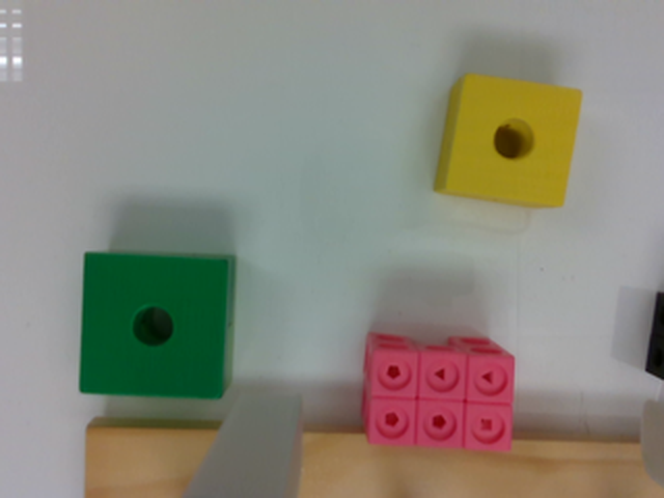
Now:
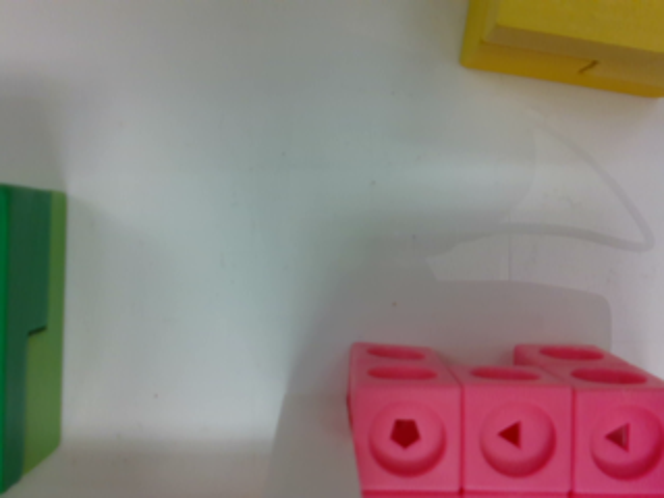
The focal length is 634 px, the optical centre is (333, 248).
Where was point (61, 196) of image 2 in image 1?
[234, 257]
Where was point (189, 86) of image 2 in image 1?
[297, 202]
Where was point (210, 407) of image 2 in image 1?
[306, 363]
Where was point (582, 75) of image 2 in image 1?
[493, 200]
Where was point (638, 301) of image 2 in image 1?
[525, 312]
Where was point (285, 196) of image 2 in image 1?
[344, 257]
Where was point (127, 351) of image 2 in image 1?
[265, 335]
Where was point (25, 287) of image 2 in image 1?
[228, 303]
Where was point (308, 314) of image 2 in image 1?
[355, 317]
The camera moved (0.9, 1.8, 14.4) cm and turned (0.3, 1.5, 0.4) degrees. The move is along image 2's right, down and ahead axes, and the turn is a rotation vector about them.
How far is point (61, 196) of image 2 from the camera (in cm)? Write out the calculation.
In image 1: (234, 257)
Lens distortion: small
With the camera's turn undone = (234, 257) rotated by (-0.3, -1.5, -0.4) degrees = (217, 261)
Parallax in x = 217 - 61 = 156 px
Pixels from centre = 217 - 333 = -116 px
Depth = (focal length · move right - pixels from centre · move ahead) / parallax = (634 · 0.9 - (-116) · 14.4) / 156 = (570.6 - (-1670.4)) / 156 = 2241 / 156 = 14.4 cm
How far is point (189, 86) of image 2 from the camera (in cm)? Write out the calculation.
In image 1: (297, 202)
Lens distortion: small
With the camera's turn undone = (297, 202) rotated by (-0.3, -1.5, -0.4) degrees = (280, 206)
Parallax in y = 206 - 86 = 120 px
Pixels from centre = 206 - 248 = -42 px
Depth = (focal length · move down - pixels from centre · move ahead) / parallax = (634 · 1.8 - (-42) · 14.4) / 120 = (1141.2 - (-604.8)) / 120 = 1746 / 120 = 14.6 cm
